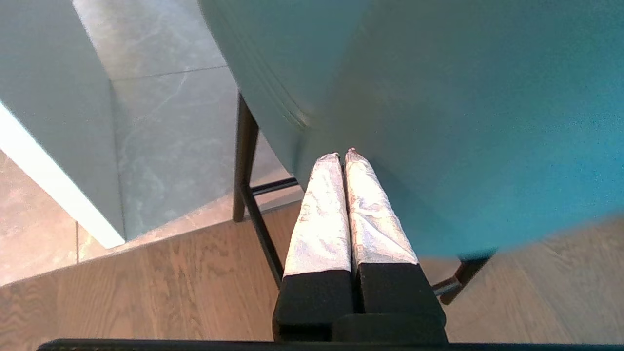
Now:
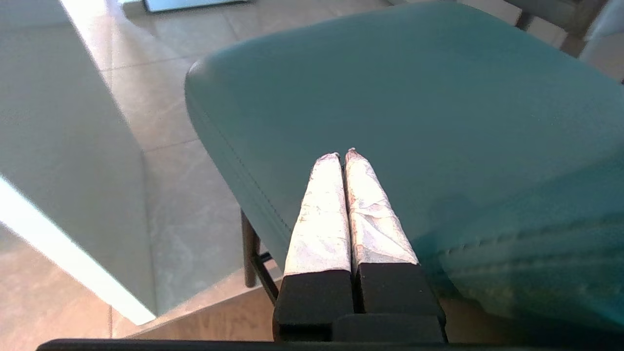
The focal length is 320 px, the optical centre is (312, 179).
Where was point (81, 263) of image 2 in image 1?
[46, 169]
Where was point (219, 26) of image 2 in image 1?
out of view
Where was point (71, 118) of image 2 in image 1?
[30, 16]
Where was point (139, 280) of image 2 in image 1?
[108, 202]
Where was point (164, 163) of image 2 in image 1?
[134, 94]
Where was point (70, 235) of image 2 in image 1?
[34, 134]
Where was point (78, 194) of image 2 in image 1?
[41, 97]
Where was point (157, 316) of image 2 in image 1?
[126, 240]
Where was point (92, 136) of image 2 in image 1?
[55, 45]
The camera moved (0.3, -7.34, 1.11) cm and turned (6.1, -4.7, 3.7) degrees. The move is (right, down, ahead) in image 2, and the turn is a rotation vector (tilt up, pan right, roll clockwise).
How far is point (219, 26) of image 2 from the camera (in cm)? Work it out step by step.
Match in image 1: out of view, so can't triangulate
Depth ≈ 182.0 cm
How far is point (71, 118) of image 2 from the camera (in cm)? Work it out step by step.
Match in image 1: (30, 16)
Lens distortion: small
With the camera's turn undone = (30, 16) rotated by (-6.1, 4.7, -3.7) degrees = (76, 81)
Disparity in y = 81 - 118 = -37 px
Pixels from centre = 81 - 179 = -98 px
Depth = (focal length · move down - pixels from centre · move ahead) / disparity = (320 · (-7.34) - (-98) · 1.11) / (-37) = (-2348.8 - (-108.78)) / (-37) = -2240.02 / (-37) = 60.5 cm
